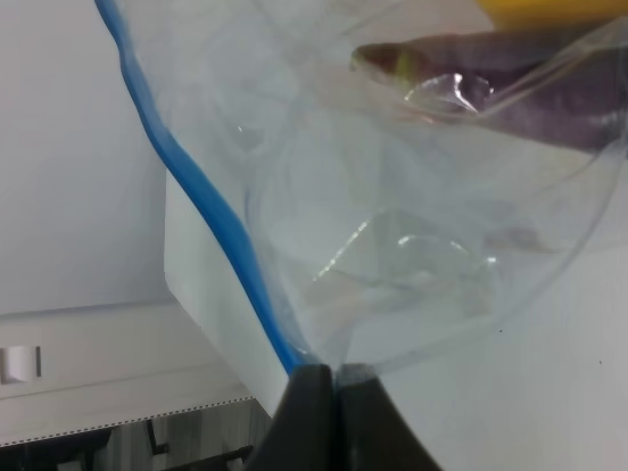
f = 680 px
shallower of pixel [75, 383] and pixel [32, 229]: pixel [32, 229]
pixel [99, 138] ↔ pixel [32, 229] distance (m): 0.138
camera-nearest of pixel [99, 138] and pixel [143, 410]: pixel [99, 138]
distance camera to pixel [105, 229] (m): 0.862
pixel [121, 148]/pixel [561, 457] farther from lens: pixel [121, 148]
